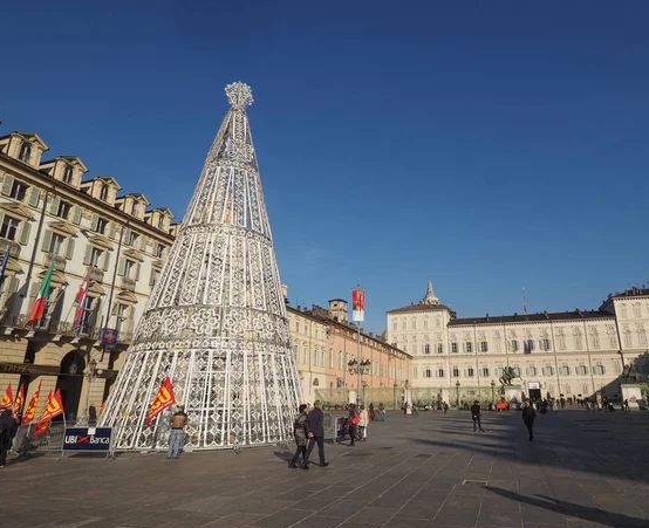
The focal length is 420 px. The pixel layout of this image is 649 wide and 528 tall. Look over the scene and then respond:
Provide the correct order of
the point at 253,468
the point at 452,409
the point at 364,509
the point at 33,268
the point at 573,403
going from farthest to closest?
1. the point at 573,403
2. the point at 452,409
3. the point at 33,268
4. the point at 253,468
5. the point at 364,509

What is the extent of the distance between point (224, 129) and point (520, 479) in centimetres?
1447

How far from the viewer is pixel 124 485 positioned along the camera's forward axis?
8.60 meters

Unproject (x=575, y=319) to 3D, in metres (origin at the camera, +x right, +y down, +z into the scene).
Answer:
(45.94, 10.10, 77.47)

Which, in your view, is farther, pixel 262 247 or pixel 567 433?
pixel 567 433

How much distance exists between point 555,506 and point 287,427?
9.22m

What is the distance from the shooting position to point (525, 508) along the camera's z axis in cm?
660

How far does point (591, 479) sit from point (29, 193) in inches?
1243

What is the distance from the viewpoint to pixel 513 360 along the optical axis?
80335 millimetres

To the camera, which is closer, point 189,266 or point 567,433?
point 189,266

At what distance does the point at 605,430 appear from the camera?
70.9ft

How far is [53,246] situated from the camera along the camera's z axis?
28055 millimetres

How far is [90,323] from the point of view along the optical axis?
2992cm

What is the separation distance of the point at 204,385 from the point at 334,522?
7.82 metres

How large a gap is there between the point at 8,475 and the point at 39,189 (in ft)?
75.1

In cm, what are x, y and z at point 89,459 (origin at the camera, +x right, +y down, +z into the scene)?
(-704, 586, 1249)

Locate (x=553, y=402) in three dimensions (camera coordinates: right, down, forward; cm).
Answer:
(3144, 1901, 5812)

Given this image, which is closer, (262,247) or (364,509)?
(364,509)

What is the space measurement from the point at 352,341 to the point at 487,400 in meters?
20.1

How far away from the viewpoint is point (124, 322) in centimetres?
3306

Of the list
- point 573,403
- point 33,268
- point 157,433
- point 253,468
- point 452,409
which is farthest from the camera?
point 573,403

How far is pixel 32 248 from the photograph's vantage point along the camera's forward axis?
86.8 feet

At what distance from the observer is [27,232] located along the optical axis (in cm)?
2619
